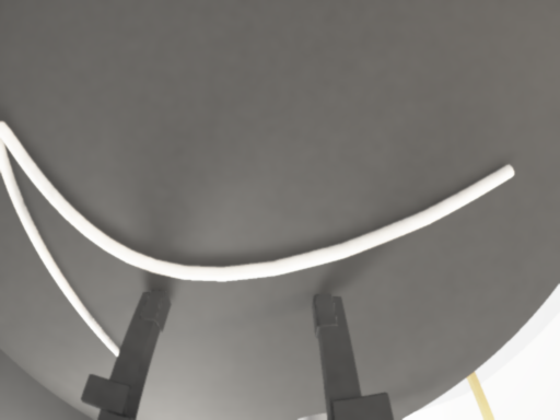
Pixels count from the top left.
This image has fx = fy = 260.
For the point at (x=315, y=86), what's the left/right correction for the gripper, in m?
right by 0.035 m
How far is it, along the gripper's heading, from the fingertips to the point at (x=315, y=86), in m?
0.005 m
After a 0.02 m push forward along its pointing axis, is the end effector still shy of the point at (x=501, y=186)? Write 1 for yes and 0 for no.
0
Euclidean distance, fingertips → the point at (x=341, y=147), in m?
0.095 m
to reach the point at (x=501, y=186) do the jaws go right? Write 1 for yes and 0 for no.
1
